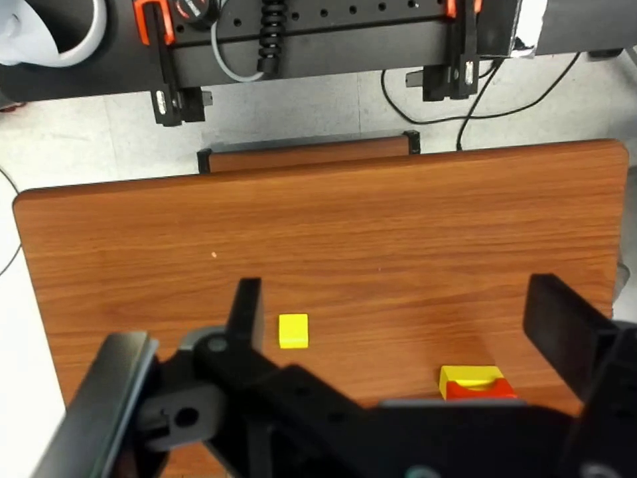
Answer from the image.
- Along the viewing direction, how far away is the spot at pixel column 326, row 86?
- 115.8 centimeters
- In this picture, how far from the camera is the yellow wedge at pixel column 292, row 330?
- 51.6 centimeters
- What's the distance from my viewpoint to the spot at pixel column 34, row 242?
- 50.0 centimeters
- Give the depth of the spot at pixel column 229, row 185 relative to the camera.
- 48.1 centimeters
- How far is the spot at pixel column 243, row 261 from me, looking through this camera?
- 50.5 centimeters
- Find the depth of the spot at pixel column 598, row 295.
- 52.0 centimeters
